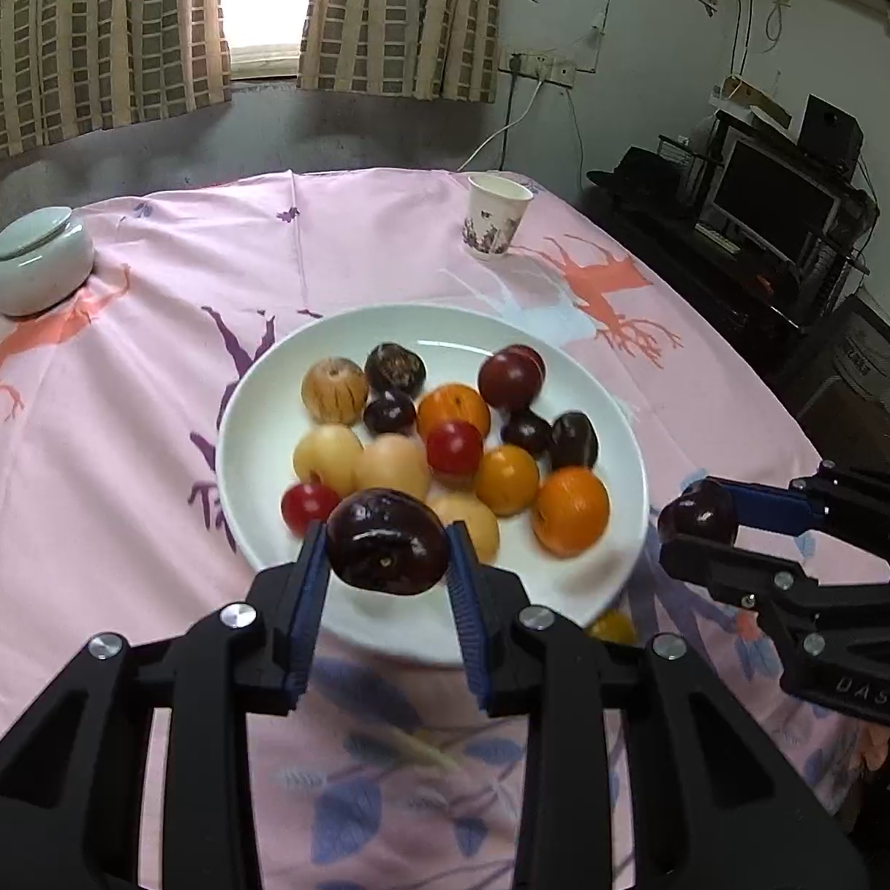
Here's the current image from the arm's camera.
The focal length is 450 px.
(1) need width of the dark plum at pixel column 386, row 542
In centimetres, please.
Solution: 3.1 cm
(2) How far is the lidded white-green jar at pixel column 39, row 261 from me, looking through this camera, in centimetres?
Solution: 33.1 cm
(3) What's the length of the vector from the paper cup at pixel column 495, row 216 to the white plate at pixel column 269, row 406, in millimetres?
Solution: 316 mm
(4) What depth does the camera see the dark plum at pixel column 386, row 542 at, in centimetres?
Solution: 10.7 cm
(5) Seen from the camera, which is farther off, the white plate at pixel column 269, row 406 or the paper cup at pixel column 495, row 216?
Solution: the paper cup
